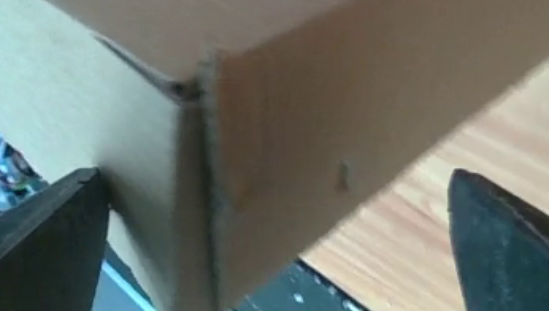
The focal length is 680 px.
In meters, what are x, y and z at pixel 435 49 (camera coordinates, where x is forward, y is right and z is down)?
(0.157, 0.038, -0.025)

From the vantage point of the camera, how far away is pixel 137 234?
0.136 metres

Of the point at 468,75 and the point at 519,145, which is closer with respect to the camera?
the point at 468,75

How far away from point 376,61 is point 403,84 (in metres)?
0.015

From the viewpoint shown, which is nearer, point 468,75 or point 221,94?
point 221,94

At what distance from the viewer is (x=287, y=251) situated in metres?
0.149

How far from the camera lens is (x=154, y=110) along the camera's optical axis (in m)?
0.112

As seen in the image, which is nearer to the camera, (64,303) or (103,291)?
(64,303)

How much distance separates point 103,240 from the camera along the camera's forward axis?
0.137 m

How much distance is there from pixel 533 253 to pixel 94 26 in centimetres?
8.1

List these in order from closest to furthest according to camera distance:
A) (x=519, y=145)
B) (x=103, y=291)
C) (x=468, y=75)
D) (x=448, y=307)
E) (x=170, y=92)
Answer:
1. (x=170, y=92)
2. (x=468, y=75)
3. (x=519, y=145)
4. (x=448, y=307)
5. (x=103, y=291)

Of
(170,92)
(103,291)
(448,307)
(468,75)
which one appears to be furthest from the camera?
(103,291)

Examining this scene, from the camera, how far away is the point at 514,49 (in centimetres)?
19.0

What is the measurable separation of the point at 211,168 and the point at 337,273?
25.8 cm

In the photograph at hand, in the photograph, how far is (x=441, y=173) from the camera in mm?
304

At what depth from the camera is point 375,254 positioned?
1.132 feet

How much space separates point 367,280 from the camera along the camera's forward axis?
0.353m

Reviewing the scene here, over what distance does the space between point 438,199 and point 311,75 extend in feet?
0.645

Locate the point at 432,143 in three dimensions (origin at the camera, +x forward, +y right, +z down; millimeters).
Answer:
(178, 41, -3)

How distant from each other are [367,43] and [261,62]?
0.099ft

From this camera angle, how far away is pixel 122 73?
0.377ft

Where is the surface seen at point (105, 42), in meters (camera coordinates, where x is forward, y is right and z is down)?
(0.117, -0.029, -0.020)

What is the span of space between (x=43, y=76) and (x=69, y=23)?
0.078 ft
